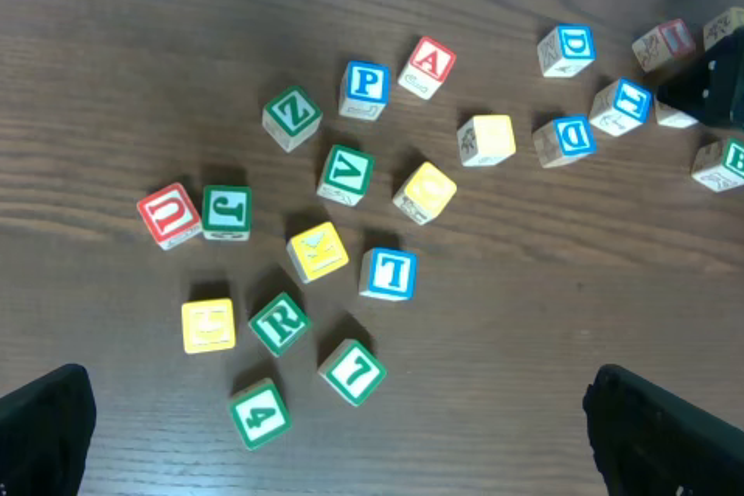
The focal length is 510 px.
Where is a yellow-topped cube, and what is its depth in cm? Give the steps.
Pixel: (317, 249)
Edge pixels: (293, 264), (339, 241)
Apparent size = √((339 - 293)² + (264 - 241)²) = 51 px
Actual size ≈ 3.3 cm
Depth = focal length · actual size / apparent size = 510 · 3.3 / 51 = 33.0 cm
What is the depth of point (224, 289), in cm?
34.3
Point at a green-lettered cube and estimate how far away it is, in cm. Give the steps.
Pixel: (351, 369)
Edge pixels: (334, 353), (372, 391)
Apparent size = √((372 - 334)² + (391 - 353)²) = 54 px
Actual size ≈ 3.4 cm
Depth = focal length · actual size / apparent size = 510 · 3.4 / 54 = 32.1 cm
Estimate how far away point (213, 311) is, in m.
0.311
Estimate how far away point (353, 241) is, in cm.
36.7
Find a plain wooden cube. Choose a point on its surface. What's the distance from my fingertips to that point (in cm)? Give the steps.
Where the fingertips would meet: pixel (330, 395), depth ≈ 9.5 cm
Plain wooden cube: pixel (485, 139), depth ≈ 37.0 cm
Forward = object depth - fingertip depth = 37.0 - 9.5 = 27.5 cm
Right of the fingertips ≈ 11.1 cm
Down from the fingertips ≈ -9.0 cm
Distance = √(forward² + right² + down²) = √(27.5² + 11.1² + (-9.0)²) = 31.0 cm
